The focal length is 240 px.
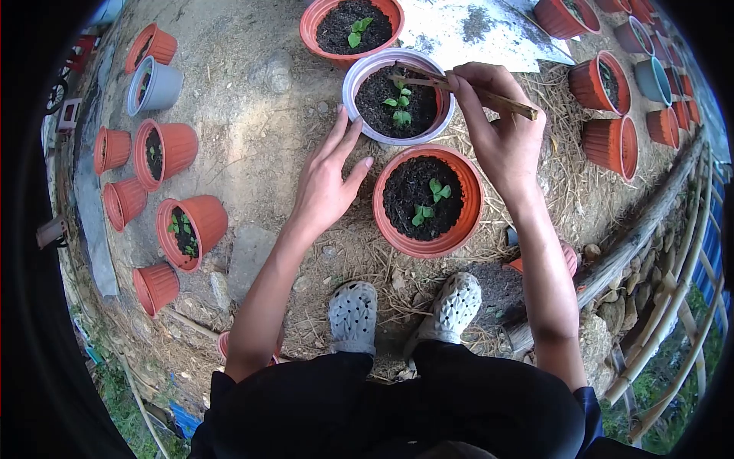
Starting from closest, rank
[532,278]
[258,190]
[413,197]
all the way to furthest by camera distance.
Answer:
[532,278] → [413,197] → [258,190]

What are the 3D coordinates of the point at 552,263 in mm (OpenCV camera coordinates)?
(206, 33, 225)

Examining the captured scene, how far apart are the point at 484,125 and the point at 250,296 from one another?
35.9 cm

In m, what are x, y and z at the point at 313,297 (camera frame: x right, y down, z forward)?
(-0.164, 0.152, 0.552)

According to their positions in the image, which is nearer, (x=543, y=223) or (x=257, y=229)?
(x=543, y=223)

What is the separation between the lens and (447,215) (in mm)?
401

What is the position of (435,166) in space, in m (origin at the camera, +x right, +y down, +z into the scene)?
(0.094, -0.115, 0.376)

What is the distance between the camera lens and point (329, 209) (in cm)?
30.1

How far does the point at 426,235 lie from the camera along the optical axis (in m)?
0.40

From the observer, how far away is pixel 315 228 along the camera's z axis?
0.30 meters

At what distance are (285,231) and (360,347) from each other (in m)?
0.31

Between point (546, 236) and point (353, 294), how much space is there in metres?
0.39

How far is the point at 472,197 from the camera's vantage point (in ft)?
1.21

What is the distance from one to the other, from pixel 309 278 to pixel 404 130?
15.09 inches

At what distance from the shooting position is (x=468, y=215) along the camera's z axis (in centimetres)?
38.0

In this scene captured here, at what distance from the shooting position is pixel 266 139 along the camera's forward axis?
46.2cm

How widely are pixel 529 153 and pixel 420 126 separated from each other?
23.1 centimetres

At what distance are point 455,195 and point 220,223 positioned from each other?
0.50 metres

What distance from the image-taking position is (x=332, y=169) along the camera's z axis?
29.2cm

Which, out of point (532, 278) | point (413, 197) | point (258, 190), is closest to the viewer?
point (532, 278)

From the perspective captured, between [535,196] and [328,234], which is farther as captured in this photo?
[328,234]

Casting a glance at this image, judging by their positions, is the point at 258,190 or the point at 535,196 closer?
the point at 535,196

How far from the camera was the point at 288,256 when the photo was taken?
29.2 centimetres
